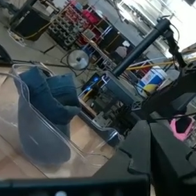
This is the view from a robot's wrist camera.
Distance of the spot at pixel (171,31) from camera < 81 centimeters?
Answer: Nope.
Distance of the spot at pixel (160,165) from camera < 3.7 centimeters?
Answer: Nope.
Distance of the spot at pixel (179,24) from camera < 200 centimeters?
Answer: Nope.
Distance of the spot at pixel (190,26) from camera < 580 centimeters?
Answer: Yep.
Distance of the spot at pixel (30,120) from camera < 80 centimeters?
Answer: Yep.
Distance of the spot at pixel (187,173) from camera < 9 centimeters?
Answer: Yep.
